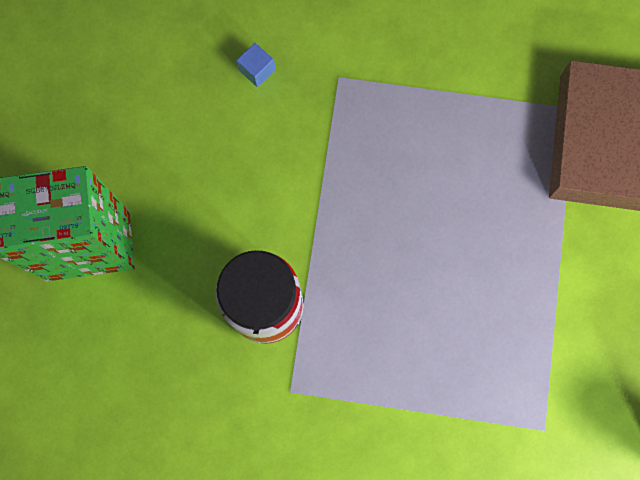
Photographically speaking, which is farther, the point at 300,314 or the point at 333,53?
the point at 333,53

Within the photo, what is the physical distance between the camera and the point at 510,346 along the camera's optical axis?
853mm

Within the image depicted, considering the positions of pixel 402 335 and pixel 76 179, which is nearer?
pixel 76 179

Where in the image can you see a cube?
[256,64]

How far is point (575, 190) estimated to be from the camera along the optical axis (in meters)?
0.845

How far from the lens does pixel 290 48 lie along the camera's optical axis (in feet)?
3.044

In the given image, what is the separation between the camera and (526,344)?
0.854m

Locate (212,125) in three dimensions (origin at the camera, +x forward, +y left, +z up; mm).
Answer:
(910, 114, 122)

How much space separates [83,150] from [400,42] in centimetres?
35.9

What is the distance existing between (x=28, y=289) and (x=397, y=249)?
380mm

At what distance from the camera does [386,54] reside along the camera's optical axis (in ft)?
3.033

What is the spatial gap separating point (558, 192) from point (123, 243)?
1.431 ft

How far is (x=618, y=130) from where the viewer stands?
33.73 inches

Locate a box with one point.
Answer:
(57, 224)

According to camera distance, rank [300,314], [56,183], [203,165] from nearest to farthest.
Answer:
[56,183], [300,314], [203,165]

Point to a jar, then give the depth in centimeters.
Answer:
[260,296], 75.2 centimeters

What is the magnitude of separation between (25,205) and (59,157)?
0.188 m

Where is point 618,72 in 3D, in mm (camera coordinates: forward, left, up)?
(870, -303, 170)

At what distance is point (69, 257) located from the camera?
2.585 feet

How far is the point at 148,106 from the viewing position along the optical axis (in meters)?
0.916
